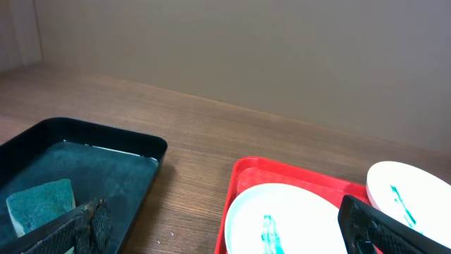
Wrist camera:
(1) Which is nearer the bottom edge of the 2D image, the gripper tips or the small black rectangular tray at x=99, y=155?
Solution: The gripper tips
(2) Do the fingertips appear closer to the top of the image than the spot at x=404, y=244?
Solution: Yes
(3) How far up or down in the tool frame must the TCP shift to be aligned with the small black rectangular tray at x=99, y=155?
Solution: Down 11.6 cm
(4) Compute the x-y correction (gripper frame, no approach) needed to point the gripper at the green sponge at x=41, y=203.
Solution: Left 18.5 cm; down 9.6 cm
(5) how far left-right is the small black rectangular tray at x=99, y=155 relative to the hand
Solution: Left 19.0 cm
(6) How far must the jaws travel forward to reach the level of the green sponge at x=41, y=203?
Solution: 9.9 cm
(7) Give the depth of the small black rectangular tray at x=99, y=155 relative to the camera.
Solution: 34.3 cm
